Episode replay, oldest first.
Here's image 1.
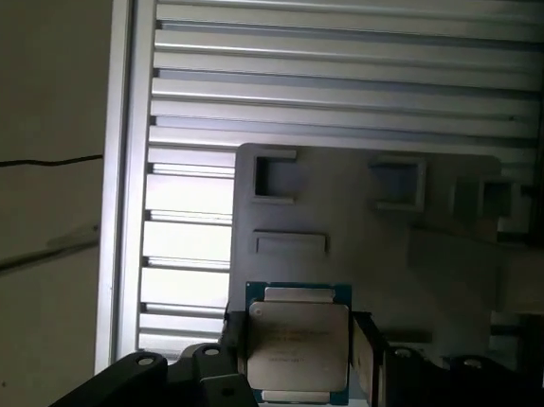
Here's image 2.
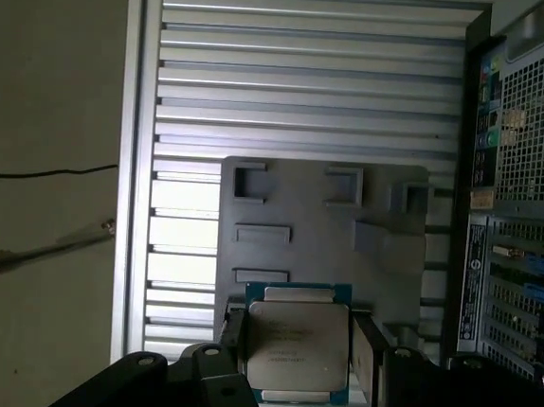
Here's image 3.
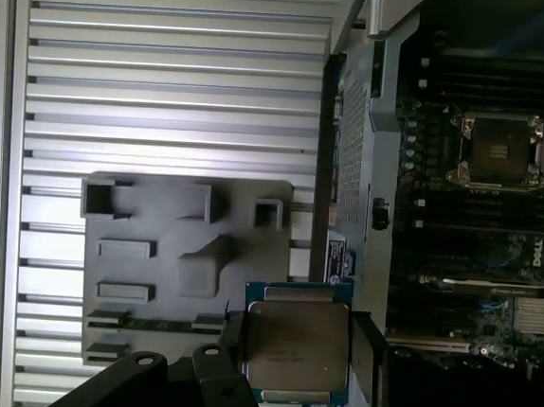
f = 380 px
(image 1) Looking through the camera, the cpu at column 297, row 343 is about 6.1 in away.
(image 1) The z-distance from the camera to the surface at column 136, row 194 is 12.3 in.
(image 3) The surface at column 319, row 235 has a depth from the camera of 15.2 in.
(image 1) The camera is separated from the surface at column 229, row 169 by 12.3 in.
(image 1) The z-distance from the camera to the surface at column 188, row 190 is 12.3 in.
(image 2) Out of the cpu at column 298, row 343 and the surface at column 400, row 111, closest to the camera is the cpu at column 298, row 343.
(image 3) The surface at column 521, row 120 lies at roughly 14.7 in from the camera.
